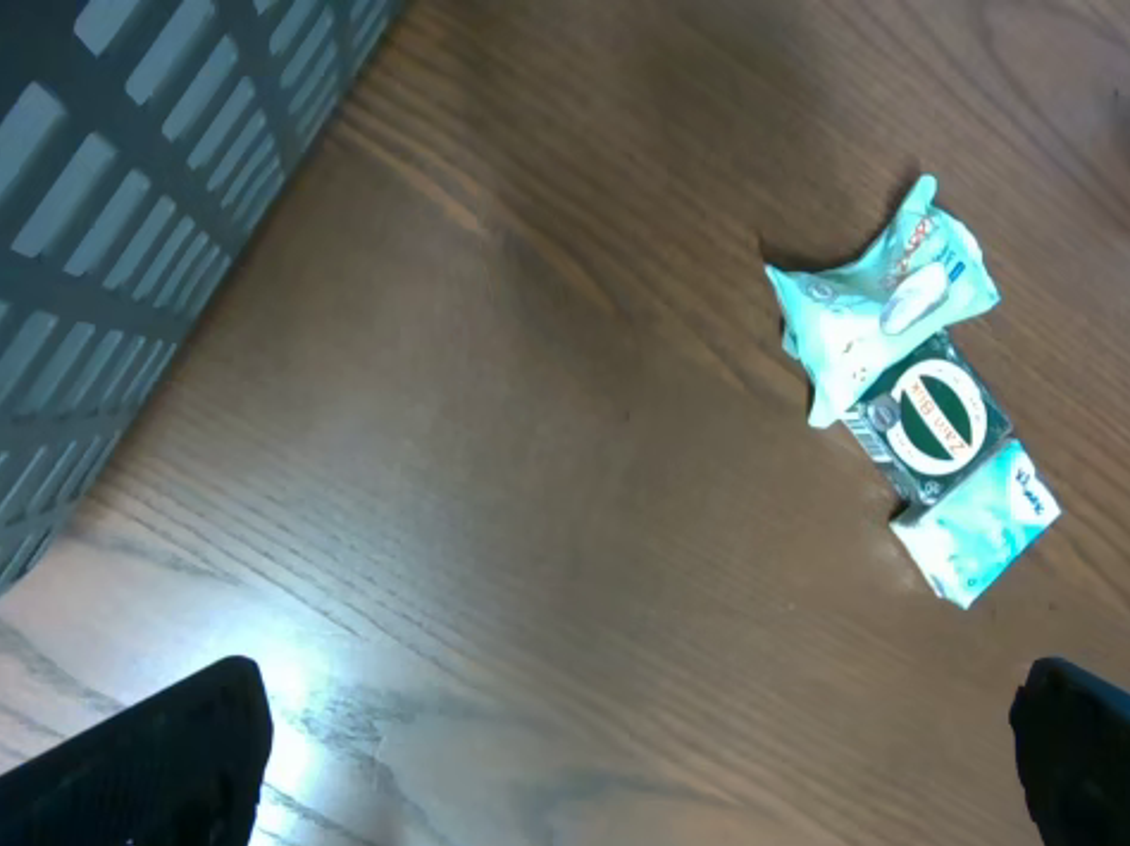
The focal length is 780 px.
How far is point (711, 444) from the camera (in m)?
0.374
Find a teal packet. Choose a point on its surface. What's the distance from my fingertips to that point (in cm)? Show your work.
Where the fingertips would meet: at (628, 705), depth: about 9.5 cm
Teal packet: at (864, 308), depth: about 35.1 cm
Ahead = object depth - fingertip depth = 35.1 - 9.5 = 25.6 cm
Right of the fingertips: about 10.4 cm
Down from the fingertips: about -8.9 cm
Straight-line distance = sqrt(ahead^2 + right^2 + down^2) = sqrt(25.6^2 + 10.4^2 + (-8.9)^2) = 29.0 cm
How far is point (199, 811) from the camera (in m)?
0.086
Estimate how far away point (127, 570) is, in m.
0.314
